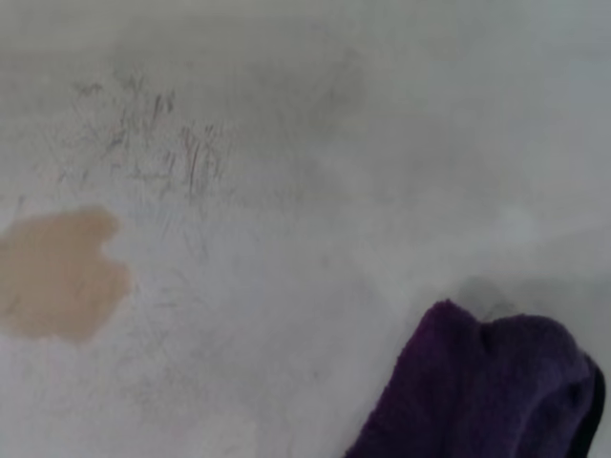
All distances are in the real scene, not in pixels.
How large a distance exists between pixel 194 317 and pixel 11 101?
0.123 m

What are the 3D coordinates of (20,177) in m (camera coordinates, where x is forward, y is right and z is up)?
(0.236, -0.118, 0.021)

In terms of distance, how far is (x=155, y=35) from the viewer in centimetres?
26.3

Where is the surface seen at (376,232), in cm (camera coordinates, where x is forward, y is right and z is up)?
(23.9, 2.7, -0.1)

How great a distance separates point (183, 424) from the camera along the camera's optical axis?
210 mm

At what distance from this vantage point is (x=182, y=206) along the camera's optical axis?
23.7 cm

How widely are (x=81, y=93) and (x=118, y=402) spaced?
13.1cm

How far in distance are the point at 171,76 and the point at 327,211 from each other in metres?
0.092

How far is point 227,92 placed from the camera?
0.255m

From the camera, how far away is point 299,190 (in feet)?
0.795

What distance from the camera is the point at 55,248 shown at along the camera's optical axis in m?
0.229

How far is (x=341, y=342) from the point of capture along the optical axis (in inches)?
8.81

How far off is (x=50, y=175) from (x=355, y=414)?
0.507 ft

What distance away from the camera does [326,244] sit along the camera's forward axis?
0.774 feet

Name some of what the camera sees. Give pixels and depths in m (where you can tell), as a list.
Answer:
- purple rag (477, 385)
- brown stain (58, 273): 0.225 m
